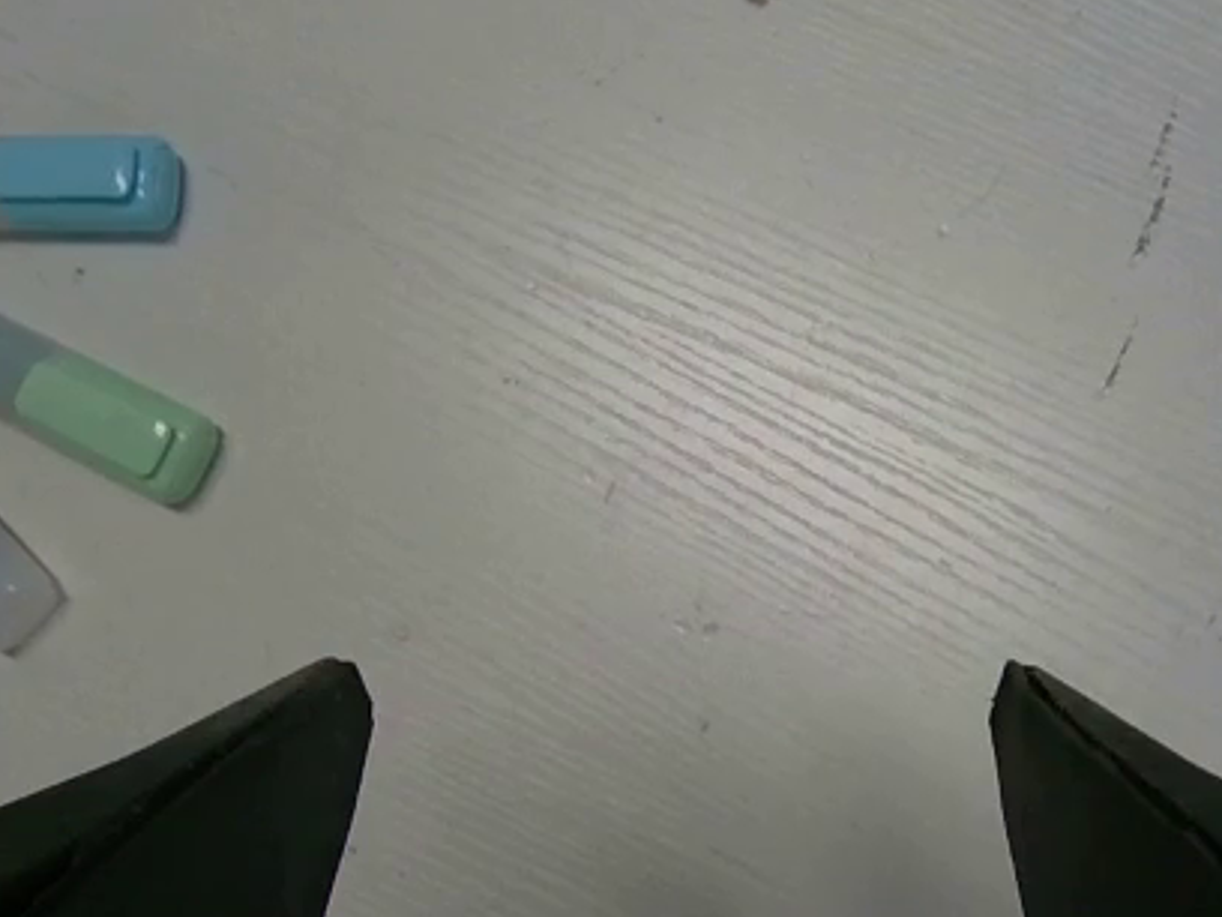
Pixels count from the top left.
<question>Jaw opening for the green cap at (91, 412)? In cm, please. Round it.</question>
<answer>approximately 2 cm</answer>
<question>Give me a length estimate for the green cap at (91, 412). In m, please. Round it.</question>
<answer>approximately 0.05 m</answer>
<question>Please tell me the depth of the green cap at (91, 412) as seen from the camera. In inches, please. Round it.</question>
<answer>approximately 11 in</answer>
